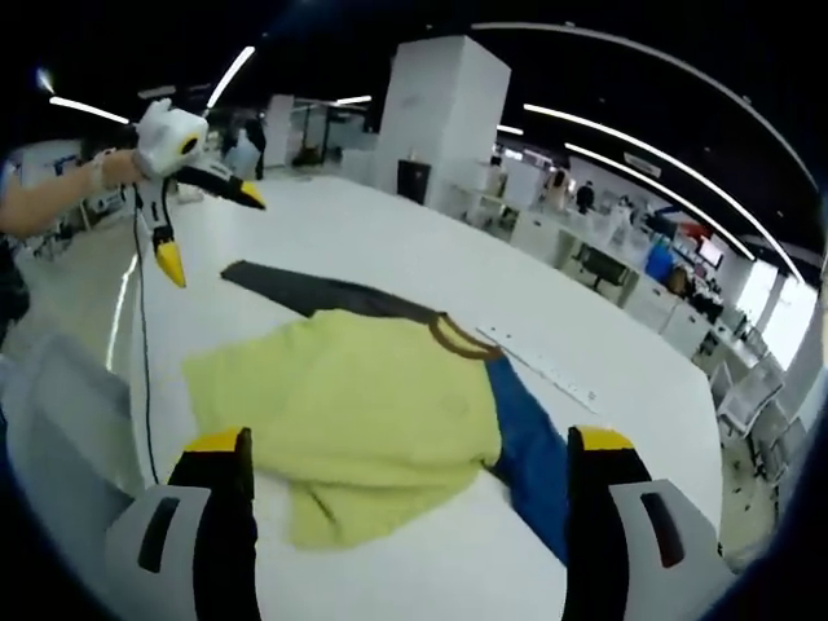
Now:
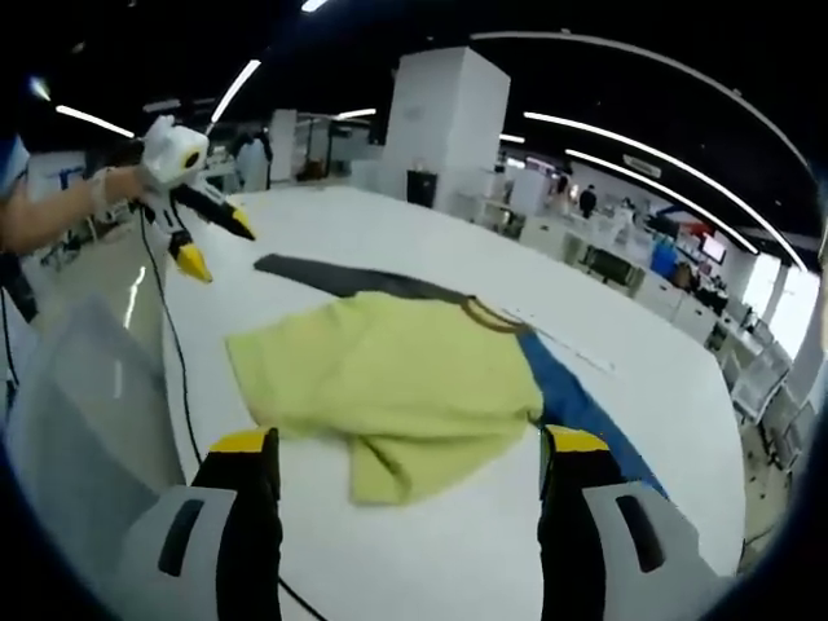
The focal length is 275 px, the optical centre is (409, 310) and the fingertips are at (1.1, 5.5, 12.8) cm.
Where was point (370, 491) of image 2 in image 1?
[309, 537]
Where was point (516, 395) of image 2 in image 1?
[474, 435]
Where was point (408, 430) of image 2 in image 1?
[349, 476]
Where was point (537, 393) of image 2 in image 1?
[497, 436]
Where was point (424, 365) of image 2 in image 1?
[378, 399]
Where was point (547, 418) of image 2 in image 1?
[503, 464]
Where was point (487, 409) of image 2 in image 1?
[438, 452]
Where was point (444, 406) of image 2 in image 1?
[392, 448]
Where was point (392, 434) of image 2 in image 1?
[336, 477]
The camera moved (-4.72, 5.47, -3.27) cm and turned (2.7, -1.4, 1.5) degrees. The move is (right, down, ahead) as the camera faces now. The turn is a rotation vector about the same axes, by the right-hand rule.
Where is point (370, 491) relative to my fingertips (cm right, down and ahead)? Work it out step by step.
In image 1: (309, 537)
Lens distortion: too large to triangulate
Estimated depth ≈ 20.0 cm
Right of the camera ≈ -3.4 cm
Down from the camera ≈ 15.7 cm
From the fingertips = (right, down, depth) − fingertips = (-3.4, 15.7, 20.0) − (1.1, 5.5, 12.8) = (-4.5, 10.2, 7.2) cm
Would closing now pinch that exact spot? no
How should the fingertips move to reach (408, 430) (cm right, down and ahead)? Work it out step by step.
In image 1: (349, 476)
Lens distortion: too large to triangulate
Estimated depth ≈ 25.4 cm
Right of the camera ≈ -0.1 cm
Down from the camera ≈ 11.8 cm
From the fingertips = (right, down, depth) − fingertips = (-0.1, 11.8, 25.4) − (1.1, 5.5, 12.8) = (-1.2, 6.3, 12.6) cm
Would closing now pinch that exact spot? no
